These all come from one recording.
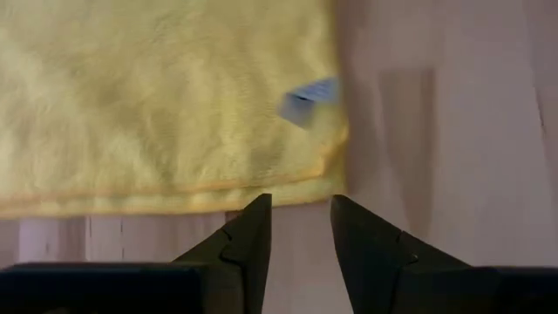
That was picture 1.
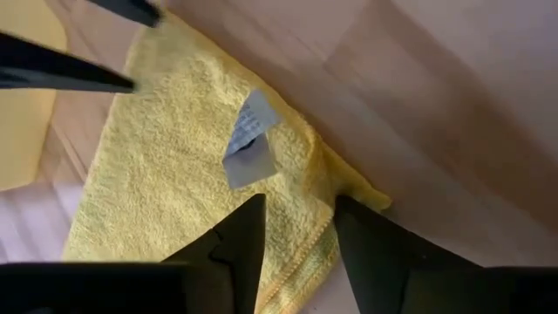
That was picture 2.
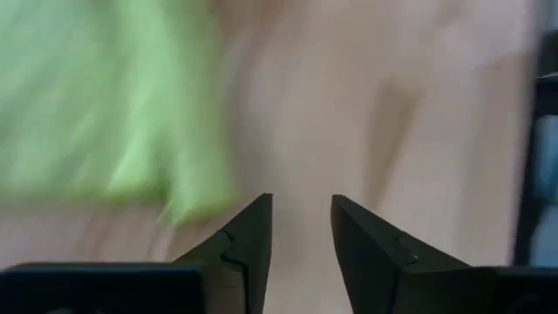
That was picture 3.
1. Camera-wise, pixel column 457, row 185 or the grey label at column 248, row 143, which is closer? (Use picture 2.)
pixel column 457, row 185
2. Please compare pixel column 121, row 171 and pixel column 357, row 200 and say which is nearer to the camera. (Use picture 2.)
pixel column 357, row 200
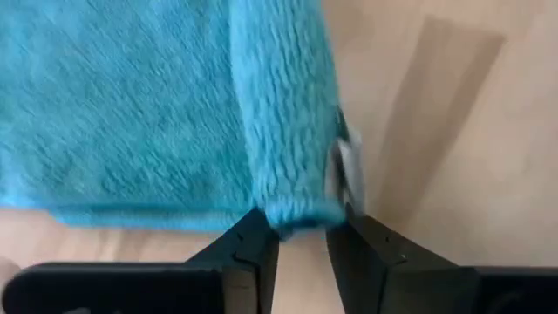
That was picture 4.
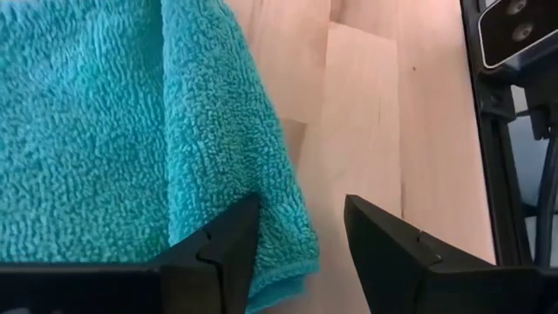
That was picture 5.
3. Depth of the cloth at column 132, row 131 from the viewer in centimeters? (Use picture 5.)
10.6
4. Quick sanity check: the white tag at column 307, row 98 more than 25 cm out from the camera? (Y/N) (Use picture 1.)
N
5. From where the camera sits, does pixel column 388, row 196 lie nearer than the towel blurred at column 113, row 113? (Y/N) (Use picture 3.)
N
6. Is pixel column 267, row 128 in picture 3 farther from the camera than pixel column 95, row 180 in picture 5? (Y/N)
Y
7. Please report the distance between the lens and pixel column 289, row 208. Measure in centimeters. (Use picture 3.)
15.6
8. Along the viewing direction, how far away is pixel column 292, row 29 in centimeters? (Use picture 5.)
14.2
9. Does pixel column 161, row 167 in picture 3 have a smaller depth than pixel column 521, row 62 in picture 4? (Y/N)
N
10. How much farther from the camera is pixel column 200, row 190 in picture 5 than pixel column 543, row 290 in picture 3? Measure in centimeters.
6.0
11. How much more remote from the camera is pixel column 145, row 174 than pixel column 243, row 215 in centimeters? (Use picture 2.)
7.2
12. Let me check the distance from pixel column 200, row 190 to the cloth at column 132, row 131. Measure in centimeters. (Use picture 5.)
3.7
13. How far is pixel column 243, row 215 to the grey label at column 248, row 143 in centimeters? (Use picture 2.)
4.4
